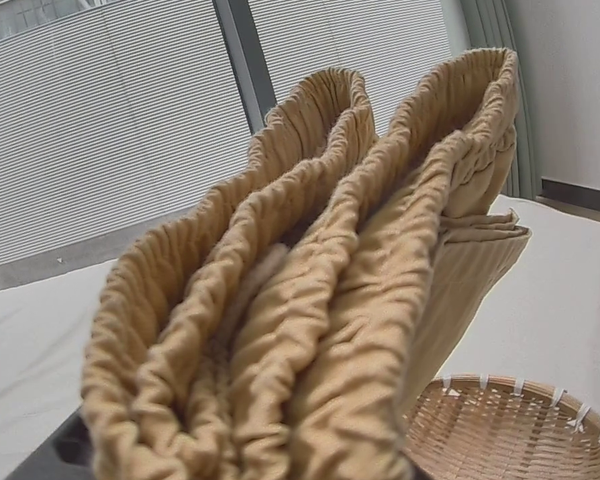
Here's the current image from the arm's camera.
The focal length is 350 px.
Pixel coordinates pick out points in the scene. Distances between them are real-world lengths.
How far off is pixel 439,29 from pixel 15,271?
The distance is about 73.2 in.
For this image, determine the depth of pixel 239,45.
37.6 in.
Which is nearest the camera out of pixel 519,40 and pixel 94,35?
Closer: pixel 94,35
How far off is pixel 239,45 from pixel 23,385?
About 41.1 in.
Next, the distance between pixel 445,444 and pixel 519,40.
About 59.0 in.
Are the camera and pixel 439,29 less than 38 in apart? Write 1 for yes and 0 for no.
0
